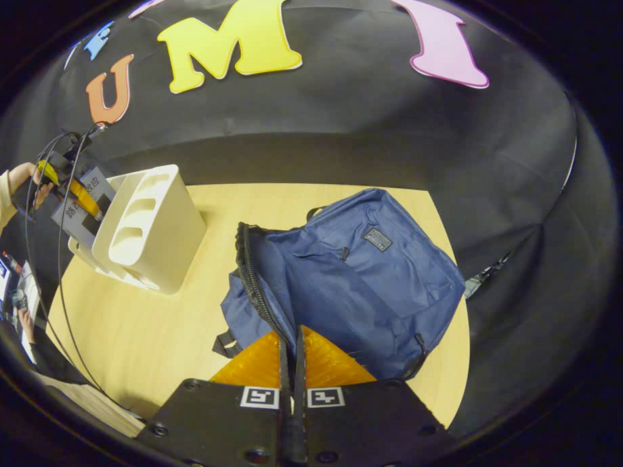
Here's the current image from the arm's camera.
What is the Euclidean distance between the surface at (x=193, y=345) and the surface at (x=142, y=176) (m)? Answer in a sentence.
A straight line from the surface at (x=193, y=345) to the surface at (x=142, y=176) would be 0.441 m long.
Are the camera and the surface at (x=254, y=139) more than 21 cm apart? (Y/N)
Y
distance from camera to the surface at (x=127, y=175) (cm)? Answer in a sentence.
From the lens, the surface at (x=127, y=175) is about 40.0 cm away.
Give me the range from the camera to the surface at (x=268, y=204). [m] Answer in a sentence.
From the lens, the surface at (x=268, y=204) is about 0.537 m away.
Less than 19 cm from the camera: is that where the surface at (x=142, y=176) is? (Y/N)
N
